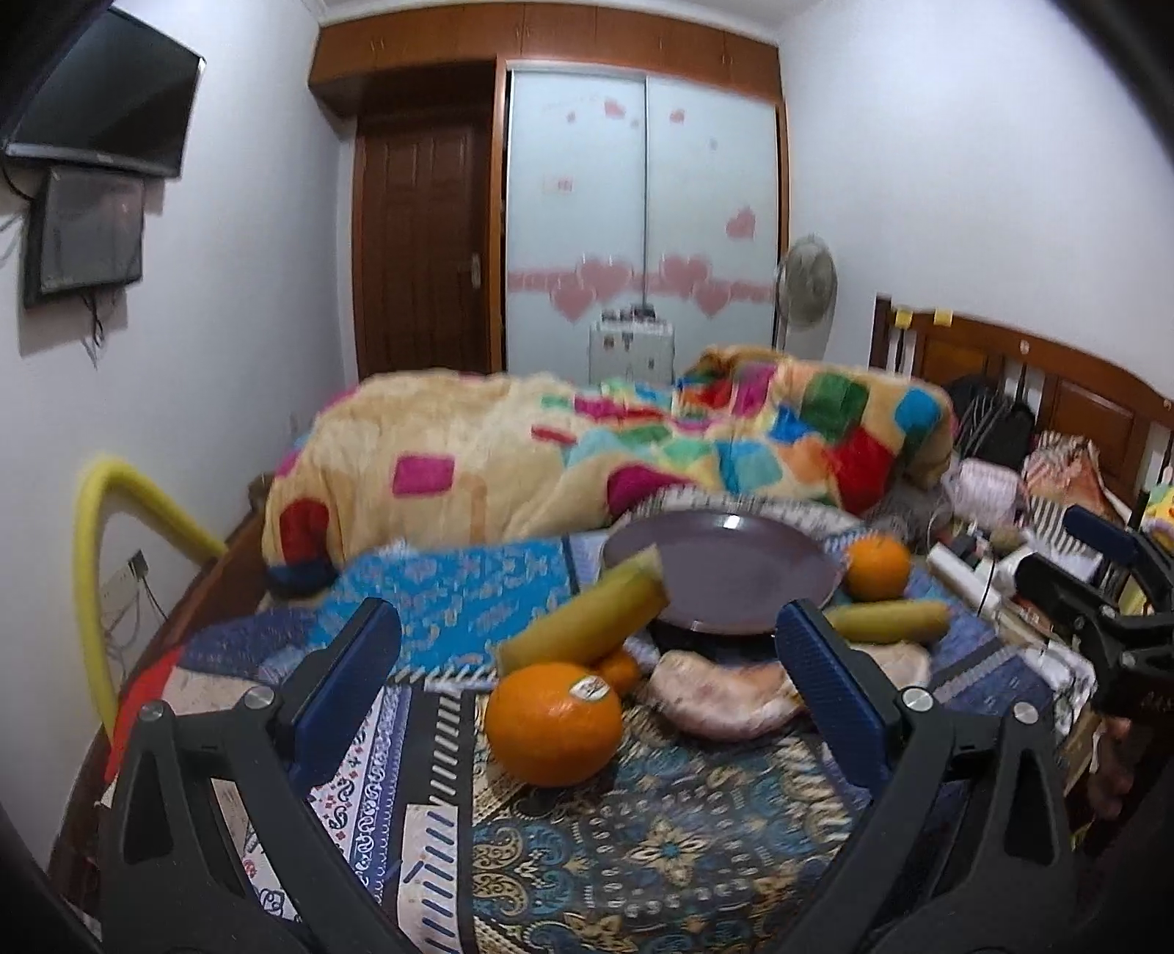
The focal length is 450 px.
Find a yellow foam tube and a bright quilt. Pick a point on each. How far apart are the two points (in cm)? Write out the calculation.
Yellow foam tube: at (629, 597), depth ≈ 23.4 cm
Bright quilt: at (434, 459), depth ≈ 64.5 cm
Difference in the image plane ≈ 26.7 cm
Depth difference = 64.5 − 23.4 = 41.1 cm
Total distance = √(difference in the image plane² + depth difference²) = √(26.7² + 41.1²) = 49.0 cm
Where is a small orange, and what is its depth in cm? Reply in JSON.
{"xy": [552, 717], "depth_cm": 17.3}
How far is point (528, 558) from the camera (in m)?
0.391
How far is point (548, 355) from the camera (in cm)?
214.2
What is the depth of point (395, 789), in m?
0.170
